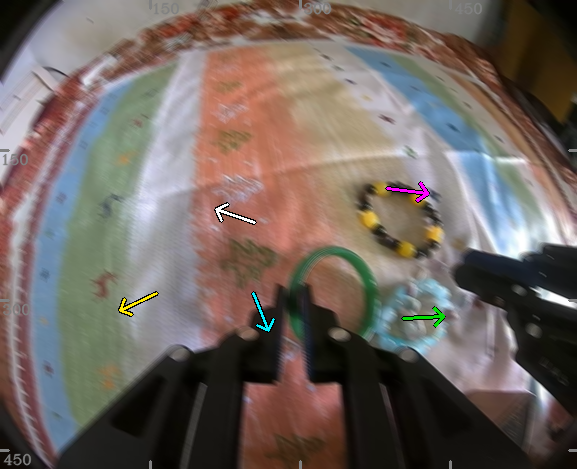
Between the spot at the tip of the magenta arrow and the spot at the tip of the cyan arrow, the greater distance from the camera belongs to the spot at the tip of the magenta arrow.
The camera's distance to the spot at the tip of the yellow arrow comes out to 133 millimetres.
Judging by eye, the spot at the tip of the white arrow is 177 millimetres from the camera.
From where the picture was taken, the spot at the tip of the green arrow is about 136 millimetres away.
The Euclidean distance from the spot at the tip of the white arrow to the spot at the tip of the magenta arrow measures 201 millimetres.
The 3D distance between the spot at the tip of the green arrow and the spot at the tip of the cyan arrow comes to 141 millimetres.
